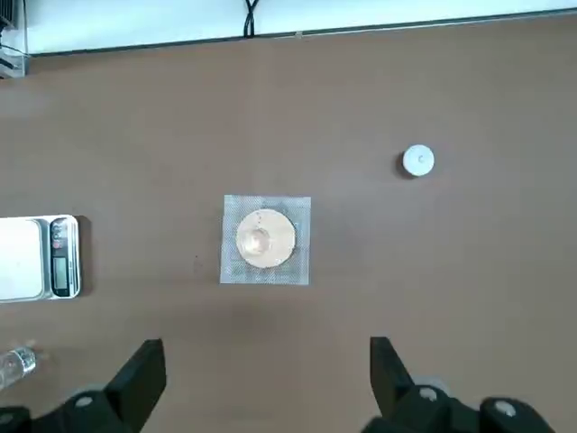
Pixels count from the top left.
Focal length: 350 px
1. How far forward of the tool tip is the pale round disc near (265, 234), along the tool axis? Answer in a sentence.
Looking down the gripper's axis, the fingertips are behind the pale round disc near (265, 234) by 335 millimeters.
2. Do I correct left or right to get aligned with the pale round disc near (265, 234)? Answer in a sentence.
Horizontally, the pale round disc near (265, 234) is offset from the gripper to the left.
